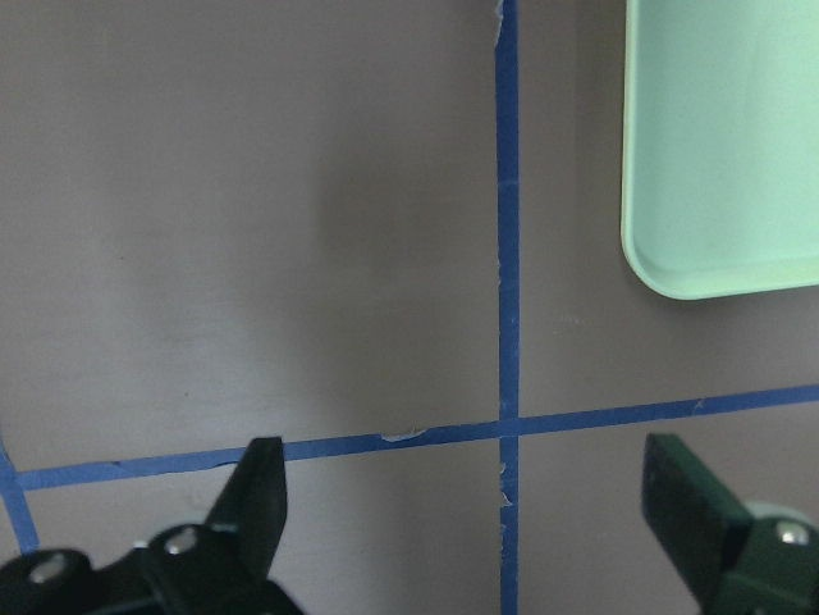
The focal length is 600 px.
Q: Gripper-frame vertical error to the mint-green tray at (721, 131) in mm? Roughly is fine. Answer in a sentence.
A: For the arm to point straight at the mint-green tray at (721, 131), its up/down shift in the gripper's own frame is 92 millimeters up.
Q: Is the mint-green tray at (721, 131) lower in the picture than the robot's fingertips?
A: No.
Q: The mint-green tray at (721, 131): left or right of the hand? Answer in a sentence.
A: Aligning the TCP with the mint-green tray at (721, 131) requires a shift to the right.
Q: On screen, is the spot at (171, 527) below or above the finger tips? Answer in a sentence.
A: In the frame, the spot at (171, 527) is below the finger tips.
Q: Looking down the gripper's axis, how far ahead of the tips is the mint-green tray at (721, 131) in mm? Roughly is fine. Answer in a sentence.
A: In the pointing direction, the distance still to close between the jaws and the mint-green tray at (721, 131) is 128 millimeters.
